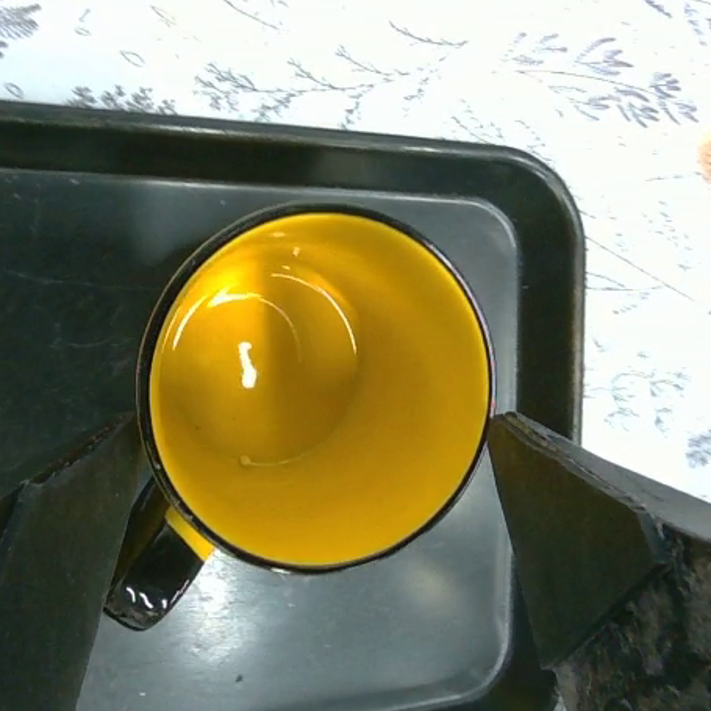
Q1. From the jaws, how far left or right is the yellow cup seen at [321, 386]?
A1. 1 millimetre to the right

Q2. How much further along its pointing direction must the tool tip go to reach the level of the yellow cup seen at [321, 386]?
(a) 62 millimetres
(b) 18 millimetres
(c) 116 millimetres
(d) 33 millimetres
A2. (d)

